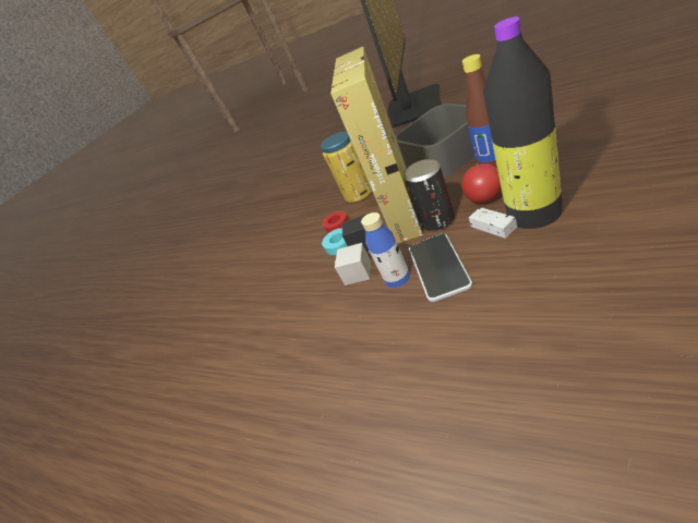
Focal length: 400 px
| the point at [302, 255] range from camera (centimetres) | 88.8 |
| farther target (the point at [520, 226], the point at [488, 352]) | point at [520, 226] |
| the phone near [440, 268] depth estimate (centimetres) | 67.7 |
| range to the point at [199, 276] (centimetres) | 100.4 |
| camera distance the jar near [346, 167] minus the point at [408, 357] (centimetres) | 32.0 |
